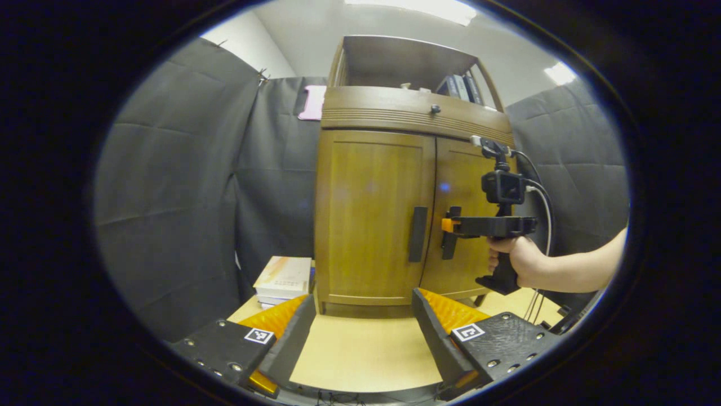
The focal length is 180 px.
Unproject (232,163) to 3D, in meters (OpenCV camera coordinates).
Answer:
(-0.697, -0.263, 0.785)

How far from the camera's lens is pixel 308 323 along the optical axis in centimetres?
11.4

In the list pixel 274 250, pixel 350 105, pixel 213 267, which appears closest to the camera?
pixel 350 105

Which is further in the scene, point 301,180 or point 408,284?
point 301,180

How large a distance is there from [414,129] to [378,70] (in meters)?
0.700

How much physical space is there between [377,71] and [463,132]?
0.725 metres

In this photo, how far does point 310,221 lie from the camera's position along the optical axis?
987 mm

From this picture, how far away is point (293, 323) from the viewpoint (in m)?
0.091

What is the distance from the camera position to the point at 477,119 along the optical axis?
38.6 cm

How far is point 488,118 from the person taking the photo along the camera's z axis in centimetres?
38.2

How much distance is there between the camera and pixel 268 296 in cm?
43.9

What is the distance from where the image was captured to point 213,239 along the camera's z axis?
651 millimetres

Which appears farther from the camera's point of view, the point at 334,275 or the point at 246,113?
the point at 246,113

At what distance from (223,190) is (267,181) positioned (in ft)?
0.870

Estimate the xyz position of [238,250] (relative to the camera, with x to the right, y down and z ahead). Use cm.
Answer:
(-71.9, 30.1, 86.9)

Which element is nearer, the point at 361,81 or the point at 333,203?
the point at 333,203

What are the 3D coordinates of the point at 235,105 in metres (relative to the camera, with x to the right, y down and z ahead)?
(-0.730, -0.668, 0.716)

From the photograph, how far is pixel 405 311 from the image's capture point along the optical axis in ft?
1.848

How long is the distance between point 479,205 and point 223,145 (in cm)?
114.0

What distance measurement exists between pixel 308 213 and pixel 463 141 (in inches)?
33.53

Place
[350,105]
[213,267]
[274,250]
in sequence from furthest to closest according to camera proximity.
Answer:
[274,250] → [213,267] → [350,105]

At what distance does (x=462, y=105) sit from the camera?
0.387m

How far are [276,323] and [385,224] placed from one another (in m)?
0.367
